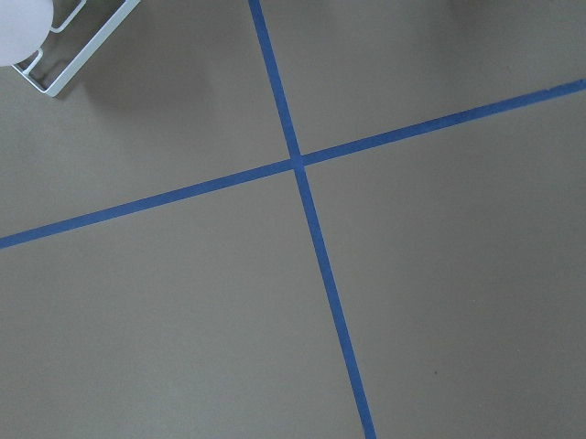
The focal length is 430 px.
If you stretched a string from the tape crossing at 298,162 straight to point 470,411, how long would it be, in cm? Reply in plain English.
approx 28cm
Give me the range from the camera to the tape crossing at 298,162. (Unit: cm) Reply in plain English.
The camera is 40cm from the tape crossing at 298,162.
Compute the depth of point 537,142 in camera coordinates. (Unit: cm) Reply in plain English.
The depth is 39cm.
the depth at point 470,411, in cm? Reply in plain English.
About 39cm.
